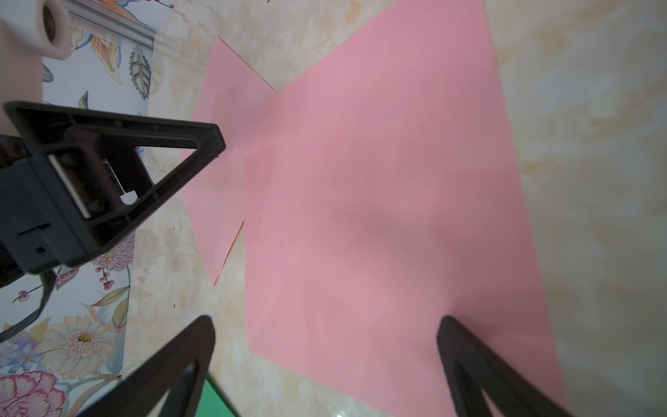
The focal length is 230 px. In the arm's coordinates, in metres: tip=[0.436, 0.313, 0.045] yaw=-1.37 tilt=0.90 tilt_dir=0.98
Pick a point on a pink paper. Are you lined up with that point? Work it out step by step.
Pink paper: pixel (387, 228)
Spot straight below the gripper: (368, 313)
Error right in the picture ≈ 0.012 m
Error up in the picture ≈ 0.040 m
Picture right, in the arm's axes = (cos(yaw), sin(yaw)) = (cos(-1.37), sin(-1.37)) = (0.199, -0.980)
Picture up, in the arm's axes = (-sin(yaw), cos(yaw)) = (0.980, 0.199)
Move = error right × picture right + error up × picture up = 0.012 × (0.199, -0.980) + 0.040 × (0.980, 0.199) = (0.042, -0.004) m
Goal = tip + move = (0.436, 0.313) + (0.042, -0.004) = (0.478, 0.309) m
Length of the move = √(0.042² + (-0.004)²) = 0.042 m
Lined up (within 0.02 m)? 0.042 ≥ 0.02, so no
